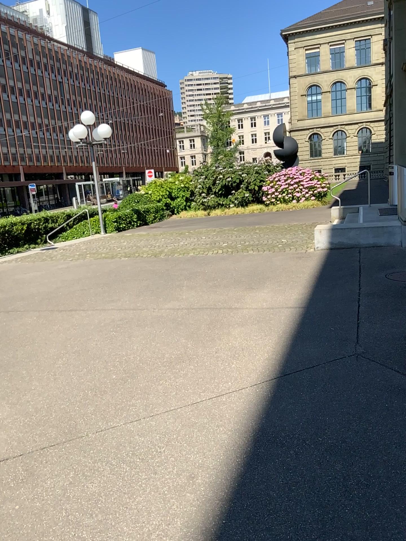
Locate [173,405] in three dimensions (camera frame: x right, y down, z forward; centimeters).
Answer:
(-20, 98, 313)

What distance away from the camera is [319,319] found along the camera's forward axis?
4.63m

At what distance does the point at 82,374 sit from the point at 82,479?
1.41 m

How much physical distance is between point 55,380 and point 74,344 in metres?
0.88

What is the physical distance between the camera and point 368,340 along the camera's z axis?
12.9 ft

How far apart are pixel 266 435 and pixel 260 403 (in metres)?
0.38

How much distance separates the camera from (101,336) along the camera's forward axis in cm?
477

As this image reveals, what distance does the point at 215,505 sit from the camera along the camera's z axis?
2.16m

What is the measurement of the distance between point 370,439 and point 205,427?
3.19 feet

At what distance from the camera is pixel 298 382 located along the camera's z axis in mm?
3293

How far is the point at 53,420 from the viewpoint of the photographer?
3053 millimetres

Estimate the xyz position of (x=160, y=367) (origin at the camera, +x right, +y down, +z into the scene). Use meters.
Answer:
(-0.35, 0.87, 3.80)

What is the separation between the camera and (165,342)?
14.5 ft

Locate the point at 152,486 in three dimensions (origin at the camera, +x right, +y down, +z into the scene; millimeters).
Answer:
(-258, 1147, 2336)

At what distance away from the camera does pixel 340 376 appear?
3.33 metres

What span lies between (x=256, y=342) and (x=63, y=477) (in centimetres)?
217

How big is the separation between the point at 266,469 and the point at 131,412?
1081 mm

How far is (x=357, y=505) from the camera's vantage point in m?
2.07
